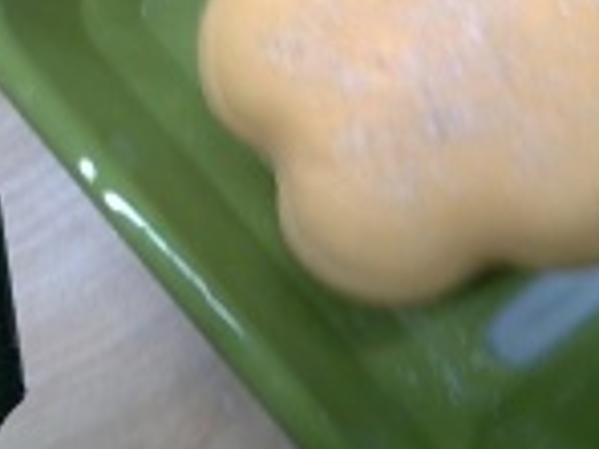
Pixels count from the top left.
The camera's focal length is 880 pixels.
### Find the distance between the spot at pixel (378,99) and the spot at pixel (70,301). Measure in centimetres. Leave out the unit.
8

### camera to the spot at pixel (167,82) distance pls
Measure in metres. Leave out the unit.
0.15

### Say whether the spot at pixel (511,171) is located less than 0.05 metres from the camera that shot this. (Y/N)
N

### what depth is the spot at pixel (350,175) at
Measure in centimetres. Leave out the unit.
11

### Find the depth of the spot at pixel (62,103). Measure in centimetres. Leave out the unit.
13

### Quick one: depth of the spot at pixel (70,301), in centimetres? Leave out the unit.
17

